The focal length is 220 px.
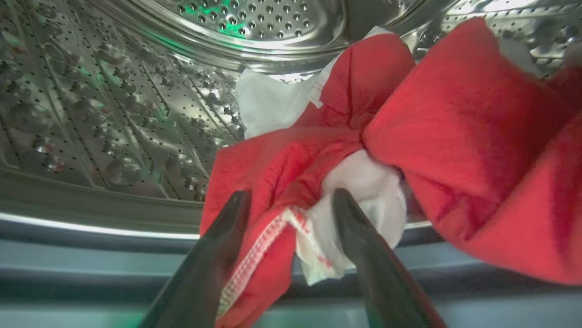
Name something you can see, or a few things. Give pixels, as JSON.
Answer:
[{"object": "perforated steel drum", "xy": [113, 114]}]

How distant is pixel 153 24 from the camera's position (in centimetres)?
29.1

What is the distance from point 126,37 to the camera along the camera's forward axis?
0.28 metres

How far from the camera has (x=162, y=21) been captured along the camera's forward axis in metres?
0.29

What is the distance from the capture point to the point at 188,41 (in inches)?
12.16

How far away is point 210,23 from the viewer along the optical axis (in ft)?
0.98

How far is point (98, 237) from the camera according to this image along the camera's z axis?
0.11 m

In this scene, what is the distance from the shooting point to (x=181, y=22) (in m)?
0.29

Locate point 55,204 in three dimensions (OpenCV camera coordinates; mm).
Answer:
(-127, 15, 112)

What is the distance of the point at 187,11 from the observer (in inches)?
11.25
